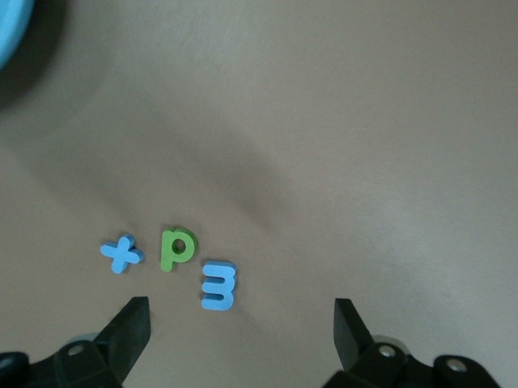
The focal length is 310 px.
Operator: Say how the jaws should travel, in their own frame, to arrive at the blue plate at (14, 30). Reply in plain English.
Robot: Along the gripper's own axes, the blue plate at (14, 30) is offset from the fingertips by 13.6 centimeters to the left, 15.9 centimeters up and 3.5 centimeters forward.
